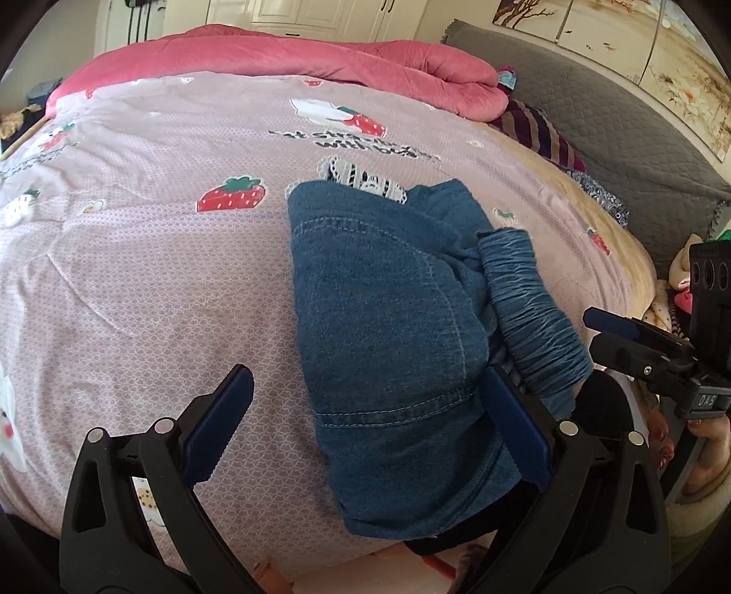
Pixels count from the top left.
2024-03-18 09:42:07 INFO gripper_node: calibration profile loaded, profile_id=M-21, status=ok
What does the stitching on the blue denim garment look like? It is pale thread sewn in lines along the seams.
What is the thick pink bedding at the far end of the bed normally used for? Keeping warm in bed
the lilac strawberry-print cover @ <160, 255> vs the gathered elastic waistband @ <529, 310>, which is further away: The lilac strawberry-print cover.
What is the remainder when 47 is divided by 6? The remainder is 5.
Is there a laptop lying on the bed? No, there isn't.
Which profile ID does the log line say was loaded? The loaded profile ID was M-21.
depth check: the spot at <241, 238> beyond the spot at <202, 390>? Yep.
